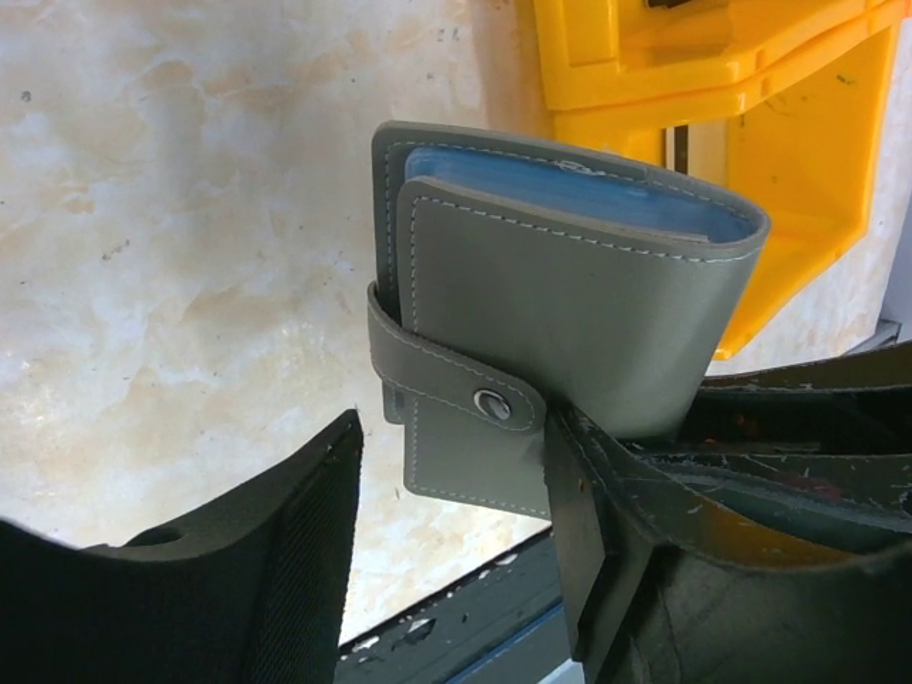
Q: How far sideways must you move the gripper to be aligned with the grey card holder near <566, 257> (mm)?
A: Right 20 millimetres.
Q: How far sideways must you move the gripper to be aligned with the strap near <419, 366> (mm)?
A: Left 10 millimetres.
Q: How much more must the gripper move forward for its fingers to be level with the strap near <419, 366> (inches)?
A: 0.3 inches.
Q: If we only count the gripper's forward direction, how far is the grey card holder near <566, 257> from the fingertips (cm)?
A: 0.7 centimetres.
